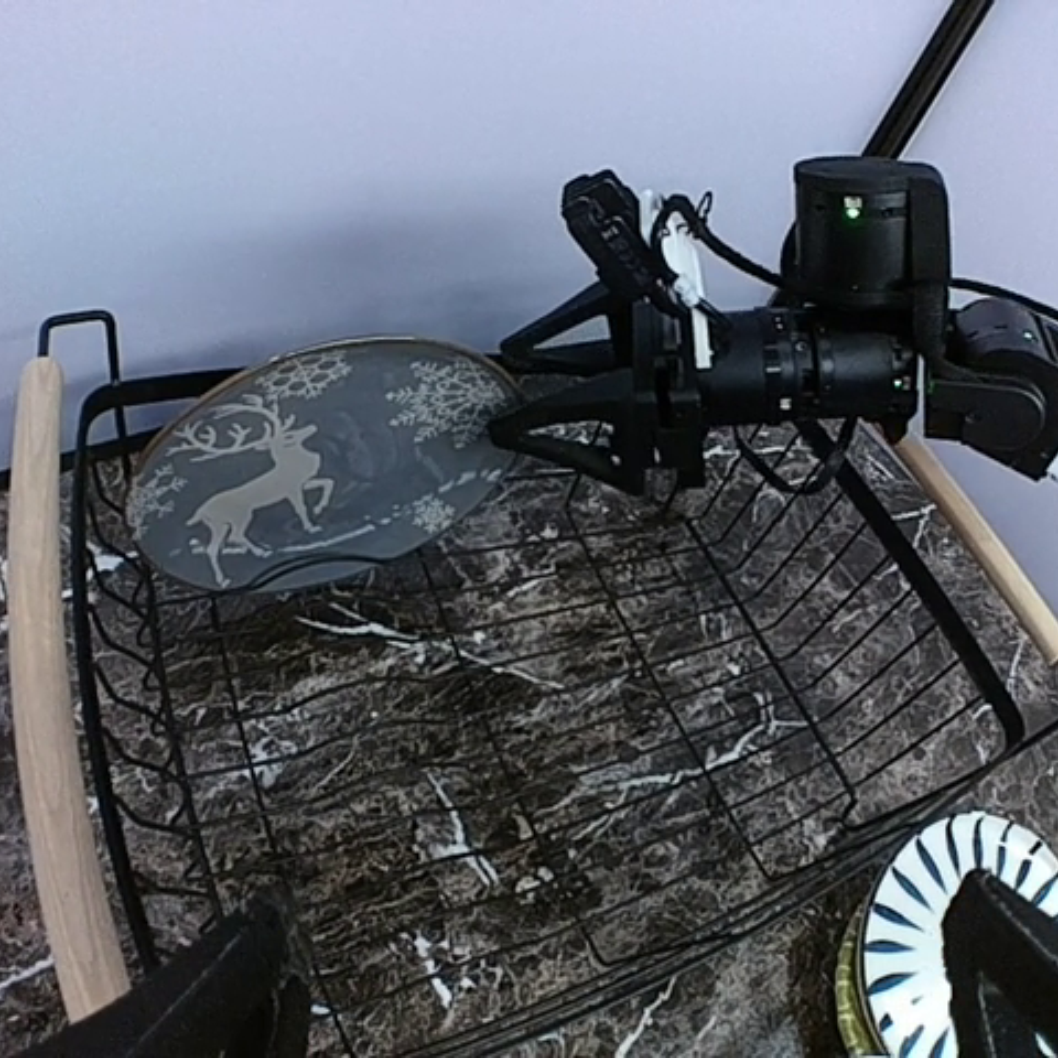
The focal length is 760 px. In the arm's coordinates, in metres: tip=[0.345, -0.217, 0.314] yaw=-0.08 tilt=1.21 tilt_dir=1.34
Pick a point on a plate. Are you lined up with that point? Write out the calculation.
Plate: pixel (333, 457)
Where the gripper would land if lowered straight down: (391, 1045)
Error right in the image ≈ -0.084 m
Error up in the image ≈ 0.250 m
Image right, in the arm's axes = (cos(yaw), sin(yaw)) = (cos(-0.08), sin(-0.08)) = (0.997, -0.080)
Image up, in the arm's axes = (-sin(yaw), cos(yaw)) = (0.080, 0.997)
Move = error right × image right + error up × image up = -0.084 × (0.997, -0.080) + 0.250 × (0.080, 0.997) = (-0.064, 0.256) m
Target = tip + move = (0.345, -0.217) + (-0.064, 0.256) = (0.281, 0.039) m
Distance to move = √((-0.064)² + 0.256²) = 0.264 m
Lined up (within 0.02 m)? 0.264 ≥ 0.02, so no
